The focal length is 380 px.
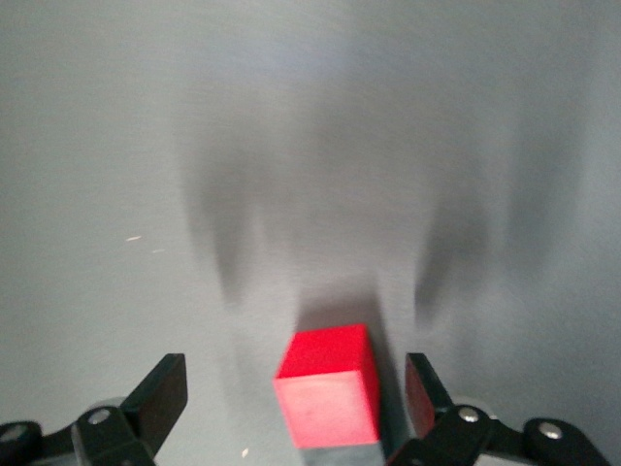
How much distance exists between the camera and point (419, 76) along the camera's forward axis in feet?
0.467

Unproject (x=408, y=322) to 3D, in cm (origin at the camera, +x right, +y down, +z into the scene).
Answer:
(4.3, 4.0, 17.0)

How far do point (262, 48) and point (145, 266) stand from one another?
112 millimetres

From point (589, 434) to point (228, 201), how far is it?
197 mm

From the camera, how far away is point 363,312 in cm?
17.1

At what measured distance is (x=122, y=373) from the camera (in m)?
0.198

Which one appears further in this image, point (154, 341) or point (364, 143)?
point (154, 341)

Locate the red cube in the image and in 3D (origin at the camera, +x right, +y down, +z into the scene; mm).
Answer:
[327, 393], at (6, 61, 143)

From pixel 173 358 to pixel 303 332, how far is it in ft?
0.195

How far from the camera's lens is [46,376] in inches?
8.08

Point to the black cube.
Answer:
(340, 456)

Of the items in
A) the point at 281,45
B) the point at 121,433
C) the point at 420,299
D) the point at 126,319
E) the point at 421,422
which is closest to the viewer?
the point at 121,433

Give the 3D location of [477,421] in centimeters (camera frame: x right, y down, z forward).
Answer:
(4.4, 5.0, 10.0)

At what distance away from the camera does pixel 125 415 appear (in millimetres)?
113

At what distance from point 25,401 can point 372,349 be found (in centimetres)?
19.9

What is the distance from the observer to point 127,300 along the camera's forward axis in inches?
7.29

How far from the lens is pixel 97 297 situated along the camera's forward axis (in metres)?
0.187

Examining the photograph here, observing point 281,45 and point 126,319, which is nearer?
point 281,45

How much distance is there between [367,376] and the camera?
153mm
